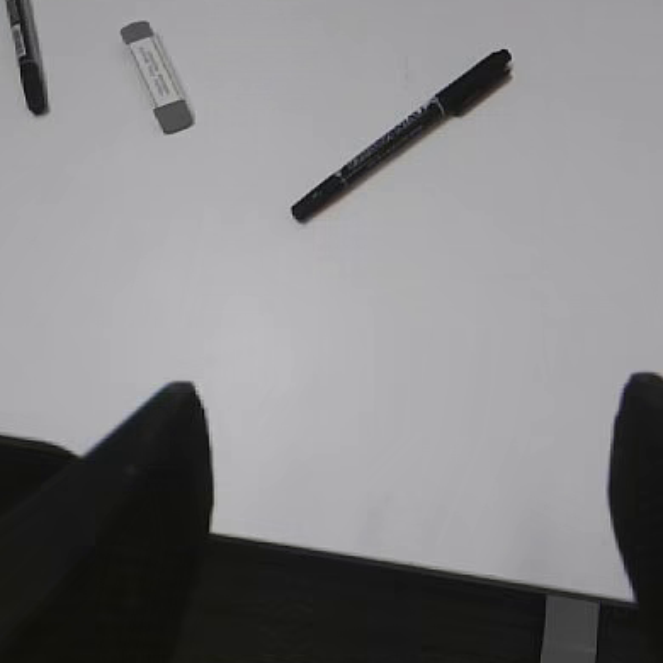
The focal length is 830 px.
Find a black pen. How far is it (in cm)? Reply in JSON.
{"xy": [458, 97], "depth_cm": 40.3}
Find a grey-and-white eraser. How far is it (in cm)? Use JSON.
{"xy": [158, 75], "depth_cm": 40.6}
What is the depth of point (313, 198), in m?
0.38
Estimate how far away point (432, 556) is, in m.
0.31
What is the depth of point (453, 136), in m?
0.40
